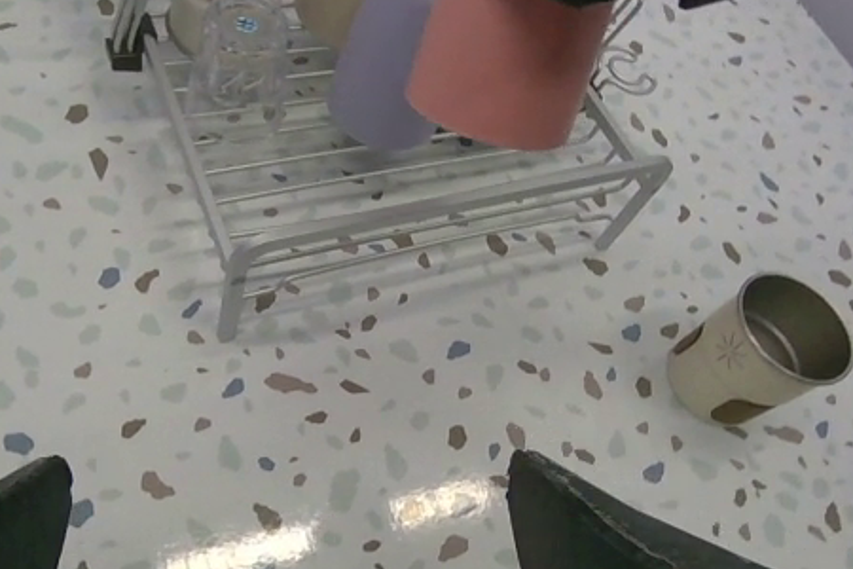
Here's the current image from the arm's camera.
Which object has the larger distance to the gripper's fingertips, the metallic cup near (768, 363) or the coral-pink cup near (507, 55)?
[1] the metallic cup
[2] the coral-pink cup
[1] the metallic cup
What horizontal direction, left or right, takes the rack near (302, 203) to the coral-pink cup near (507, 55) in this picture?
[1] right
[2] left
[1] right
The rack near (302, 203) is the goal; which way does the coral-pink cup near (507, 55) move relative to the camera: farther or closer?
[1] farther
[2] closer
[1] farther
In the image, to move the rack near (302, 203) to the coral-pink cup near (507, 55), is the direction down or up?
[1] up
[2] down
[1] up
